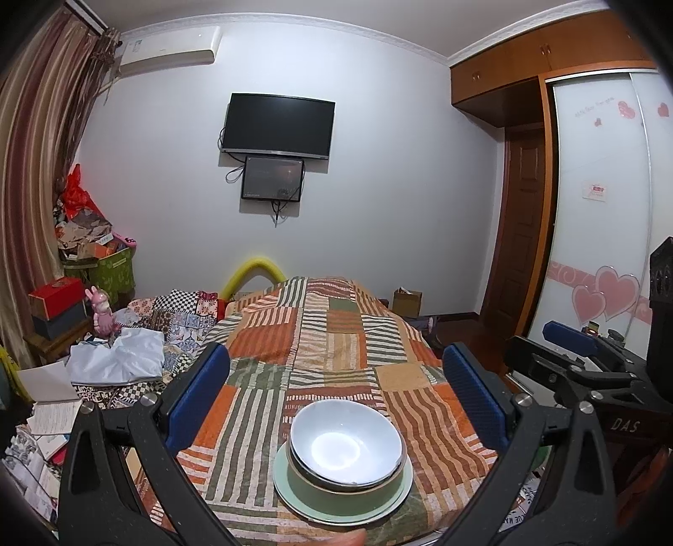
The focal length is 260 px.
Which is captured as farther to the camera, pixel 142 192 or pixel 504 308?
pixel 504 308

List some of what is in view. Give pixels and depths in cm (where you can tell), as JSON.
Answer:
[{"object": "green bowl", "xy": [343, 494]}, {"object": "pink rabbit toy", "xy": [104, 313]}, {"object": "patchwork bedspread", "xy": [332, 335], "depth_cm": 75.7}, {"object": "white bowl", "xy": [346, 440], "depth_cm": 31.6}, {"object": "white bag", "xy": [118, 357]}, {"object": "wardrobe", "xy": [605, 211]}]

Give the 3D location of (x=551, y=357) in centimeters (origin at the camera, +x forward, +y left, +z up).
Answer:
(9.6, -11.3, -4.5)

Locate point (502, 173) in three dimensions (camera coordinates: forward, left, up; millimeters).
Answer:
(2028, -1627, 964)

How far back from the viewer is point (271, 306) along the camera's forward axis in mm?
889

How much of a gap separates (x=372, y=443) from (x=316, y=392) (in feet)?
0.683

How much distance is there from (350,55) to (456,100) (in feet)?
3.235

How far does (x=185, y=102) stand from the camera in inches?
51.47

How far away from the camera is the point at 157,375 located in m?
0.583

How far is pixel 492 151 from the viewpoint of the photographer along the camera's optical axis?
6.648ft

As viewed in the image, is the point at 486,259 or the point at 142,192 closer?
the point at 142,192

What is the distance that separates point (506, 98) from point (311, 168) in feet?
5.351

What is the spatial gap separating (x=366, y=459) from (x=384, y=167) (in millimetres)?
1870

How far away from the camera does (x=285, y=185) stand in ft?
5.250

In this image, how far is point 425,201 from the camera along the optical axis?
6.450ft

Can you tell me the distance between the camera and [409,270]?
2.094 meters

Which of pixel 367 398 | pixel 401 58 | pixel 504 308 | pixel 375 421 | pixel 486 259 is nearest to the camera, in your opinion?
pixel 375 421

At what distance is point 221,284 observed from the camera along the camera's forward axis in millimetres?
1727
